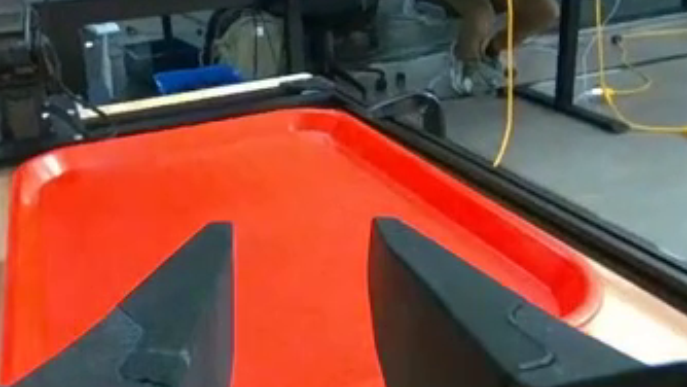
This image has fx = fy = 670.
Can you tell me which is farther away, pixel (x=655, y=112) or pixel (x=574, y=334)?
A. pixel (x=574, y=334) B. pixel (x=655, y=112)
B
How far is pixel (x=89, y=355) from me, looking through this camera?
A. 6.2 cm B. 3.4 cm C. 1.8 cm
A
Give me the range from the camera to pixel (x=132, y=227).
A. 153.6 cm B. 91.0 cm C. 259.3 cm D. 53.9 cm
D
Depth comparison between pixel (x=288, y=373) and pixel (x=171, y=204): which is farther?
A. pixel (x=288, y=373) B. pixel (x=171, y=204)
B
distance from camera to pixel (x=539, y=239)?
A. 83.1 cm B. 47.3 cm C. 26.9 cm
B
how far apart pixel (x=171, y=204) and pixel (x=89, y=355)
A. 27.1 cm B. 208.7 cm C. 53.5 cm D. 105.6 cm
C
